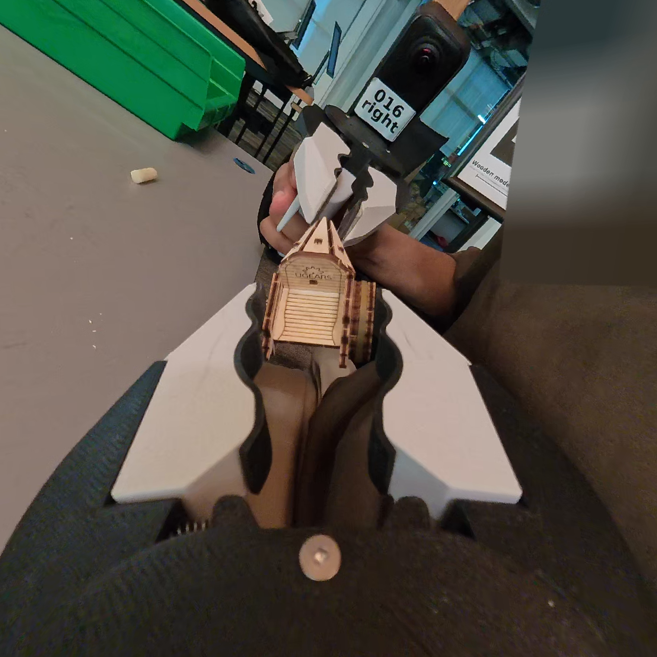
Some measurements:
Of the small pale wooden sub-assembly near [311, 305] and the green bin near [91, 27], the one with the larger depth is the green bin.
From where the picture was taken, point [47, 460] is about 12.5 centimeters away.
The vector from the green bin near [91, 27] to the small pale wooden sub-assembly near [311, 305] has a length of 41.2 centimeters.
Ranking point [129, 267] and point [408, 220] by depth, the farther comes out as point [408, 220].
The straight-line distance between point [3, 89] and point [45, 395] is 27.8 centimeters.
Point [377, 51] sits 459.5 centimeters from the camera.
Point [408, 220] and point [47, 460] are 452.0 centimeters apart.
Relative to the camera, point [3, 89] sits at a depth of 25.9 centimeters.
